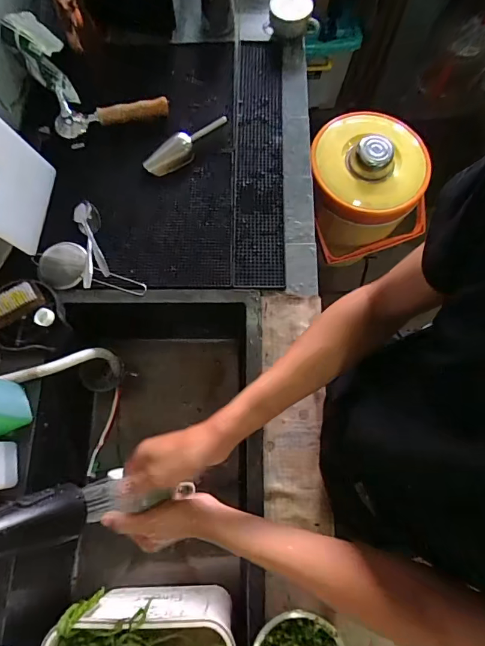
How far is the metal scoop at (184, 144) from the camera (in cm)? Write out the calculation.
Endpoints: (154, 176), (223, 116)
Actual size ≈ 18.4 cm
Apparent size = √((223 − 154)² + (176 − 116)²) = 91 px
Focal length ≈ 400 px
Depth = focal length × actual size / apparent size = 400 × 18.4 / 91 = 80.9 cm
